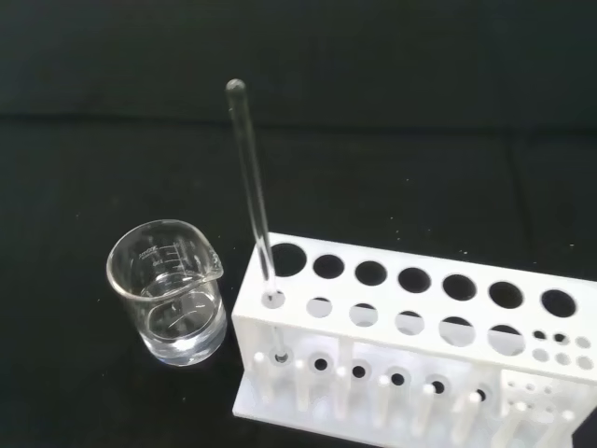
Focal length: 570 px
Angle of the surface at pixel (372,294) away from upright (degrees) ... 86
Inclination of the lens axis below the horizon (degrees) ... 50
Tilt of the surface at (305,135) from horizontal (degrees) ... 0
